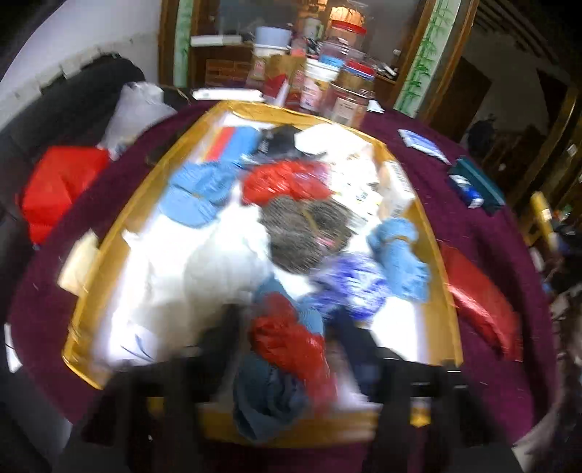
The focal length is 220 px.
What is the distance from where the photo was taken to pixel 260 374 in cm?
9.3

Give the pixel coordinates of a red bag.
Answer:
[58,185]

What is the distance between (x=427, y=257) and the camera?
166 mm

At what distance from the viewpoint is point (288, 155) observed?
0.186 metres

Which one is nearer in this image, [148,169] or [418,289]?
[418,289]

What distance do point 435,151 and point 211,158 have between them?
53.8 centimetres

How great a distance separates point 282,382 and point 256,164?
152 mm

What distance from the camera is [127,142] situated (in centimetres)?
21.8

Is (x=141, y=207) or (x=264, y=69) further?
(x=264, y=69)

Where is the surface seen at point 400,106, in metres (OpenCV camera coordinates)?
(0.719, -0.922, 1.078)

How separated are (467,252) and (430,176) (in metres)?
0.178

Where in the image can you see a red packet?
(479,298)

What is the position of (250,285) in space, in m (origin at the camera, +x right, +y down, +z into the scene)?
(-0.021, 0.019, 0.124)

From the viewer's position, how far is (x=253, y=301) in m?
0.121

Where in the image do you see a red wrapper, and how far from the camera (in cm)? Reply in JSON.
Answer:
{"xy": [280, 360], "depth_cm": 9.7}

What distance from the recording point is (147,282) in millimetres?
127

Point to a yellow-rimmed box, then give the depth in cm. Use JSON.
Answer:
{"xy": [435, 255], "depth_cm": 15.8}

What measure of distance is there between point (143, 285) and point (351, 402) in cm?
15.6

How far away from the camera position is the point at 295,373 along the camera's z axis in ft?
0.308

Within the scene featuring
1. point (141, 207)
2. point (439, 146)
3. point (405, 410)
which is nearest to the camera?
point (405, 410)

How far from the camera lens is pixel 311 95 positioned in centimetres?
35.7
